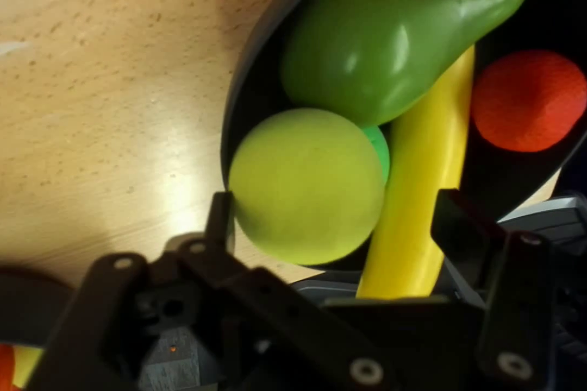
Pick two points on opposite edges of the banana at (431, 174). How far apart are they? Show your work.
Actual size ≈ 3.4 cm
Opposite edges: (391, 166), (459, 181)
Size in pixels = √((459 - 391)² + (181 - 166)²) = 70 px
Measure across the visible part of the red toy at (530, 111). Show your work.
Actual size ≈ 4.4 cm
Opposite edges: (530, 49), (530, 152)
Size in pixels = 152 - 49 = 103 px
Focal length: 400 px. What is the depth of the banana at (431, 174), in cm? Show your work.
Distance from the camera = focal length · actual size / size in pixels = 400 · 3.4 / 70 = 19.4 cm
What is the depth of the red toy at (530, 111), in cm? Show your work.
Distance from the camera = focal length · actual size / size in pixels = 400 · 4.4 / 103 = 17.1 cm
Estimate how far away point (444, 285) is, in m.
1.178
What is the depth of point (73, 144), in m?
0.208
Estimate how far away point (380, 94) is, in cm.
15.7
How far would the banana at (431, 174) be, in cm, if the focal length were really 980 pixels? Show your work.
Distance from the camera = focal length · actual size / size in pixels = 980 · 3.4 / 70 = 47.6 cm
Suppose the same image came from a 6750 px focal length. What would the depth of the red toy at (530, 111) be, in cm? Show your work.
Distance from the camera = focal length · actual size / size in pixels = 6750 · 4.4 / 103 = 288.3 cm
